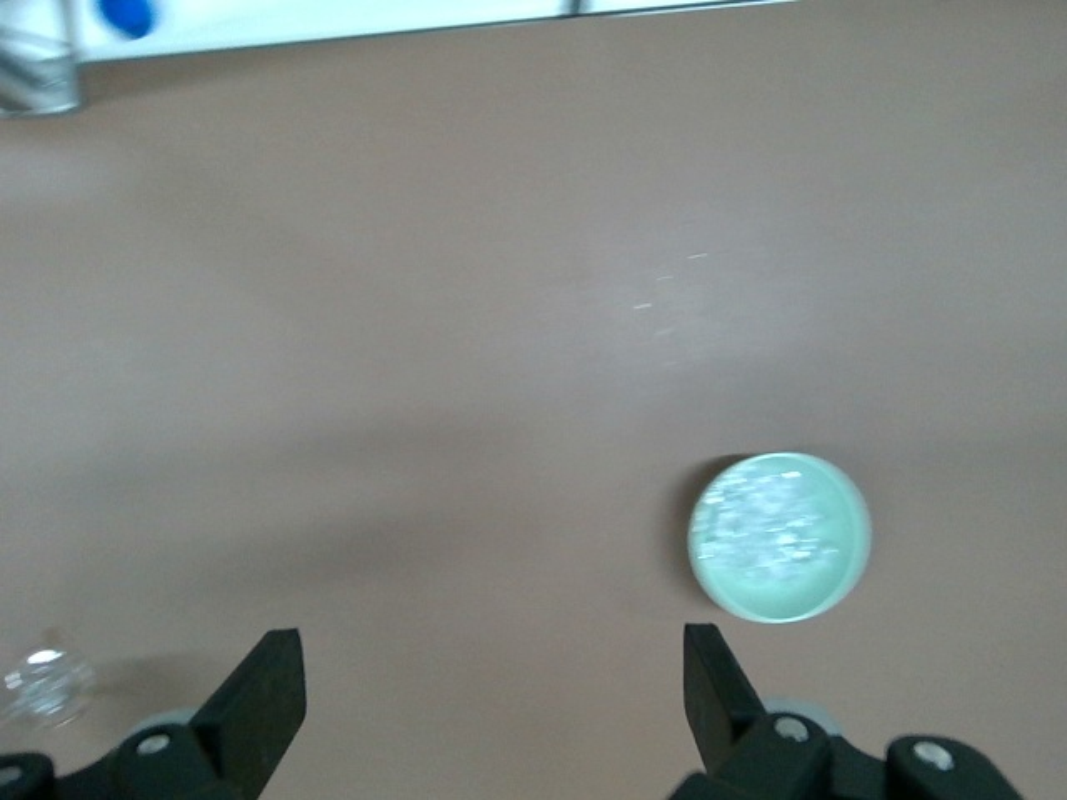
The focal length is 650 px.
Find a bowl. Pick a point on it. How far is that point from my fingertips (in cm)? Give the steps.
Where the fingertips would meet: at (494, 637), depth: about 16.4 cm
Bowl: at (782, 537), depth: about 53.2 cm
Forward = object depth - fingertip depth = 53.2 - 16.4 = 36.8 cm
Right of the fingertips: about 21.4 cm
Down from the fingertips: about 5.2 cm
Straight-line distance = sqrt(forward^2 + right^2 + down^2) = sqrt(36.8^2 + 21.4^2 + 5.2^2) = 42.9 cm
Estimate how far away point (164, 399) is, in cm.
54.4
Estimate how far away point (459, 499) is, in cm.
55.0
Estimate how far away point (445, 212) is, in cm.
53.7
